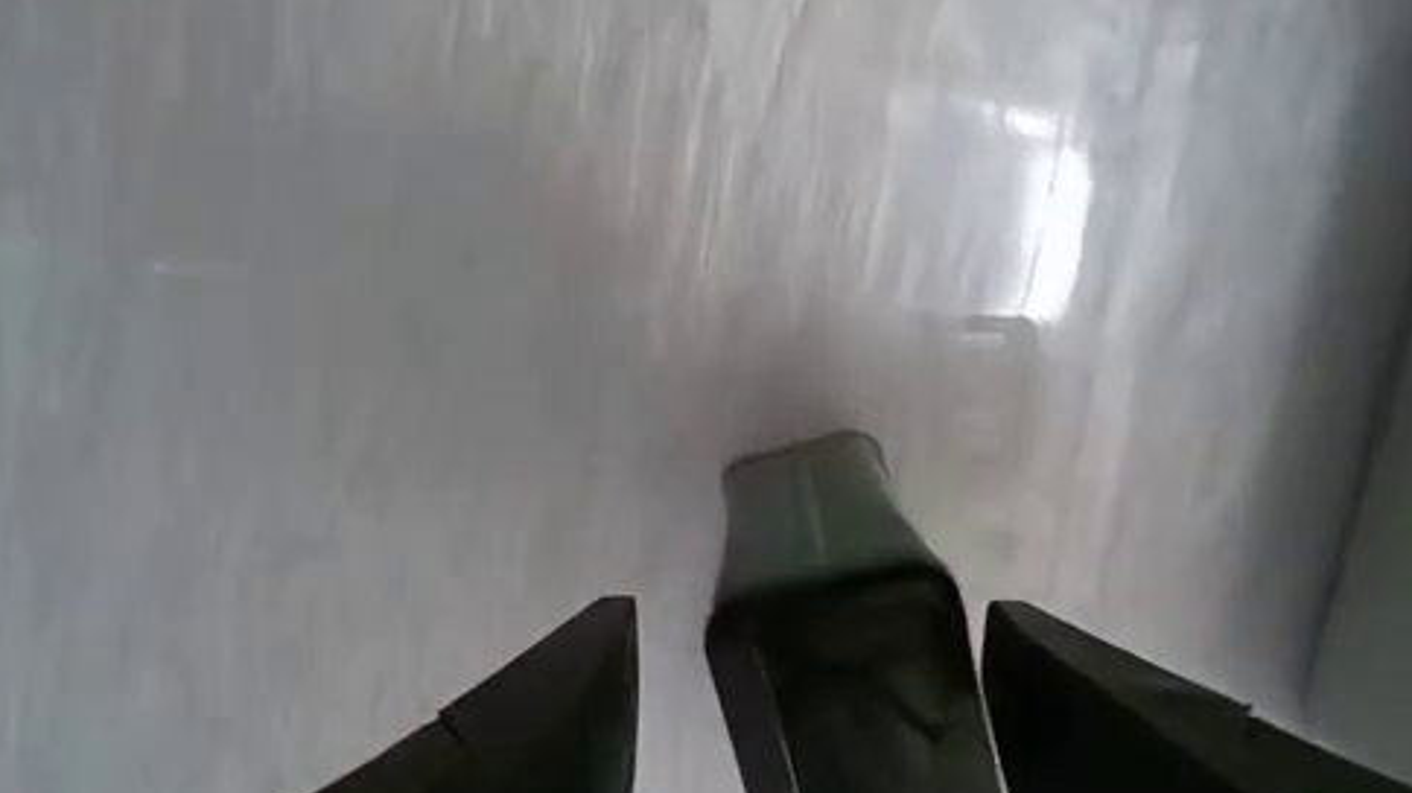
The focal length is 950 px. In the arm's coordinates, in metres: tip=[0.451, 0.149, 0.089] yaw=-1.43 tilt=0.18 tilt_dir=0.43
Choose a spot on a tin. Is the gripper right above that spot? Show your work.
Tin: pixel (856, 715)
Going straight down, the gripper lands at: (810, 637)
Offset right in the image ≈ 0.006 m
Offset up in the image ≈ -0.008 m
Image right, in the arm's axes = (cos(yaw), sin(yaw)) = (cos(-1.43), sin(-1.43)) = (0.140, -0.990)
Image up, in the arm's axes = (-sin(yaw), cos(yaw)) = (0.990, 0.140)
Move = offset right × image right + offset up × image up = 0.006 × (0.140, -0.990) + (-0.008) × (0.990, 0.140) = (-0.007, -0.007) m
New position = tip + move = (0.451, 0.149) + (-0.007, -0.007) = (0.444, 0.142) m
Distance to move = √((-0.007)² + (-0.007)²) = 0.010 m
Lined up (within 0.02 m)? 0.010 < 0.02, so yes
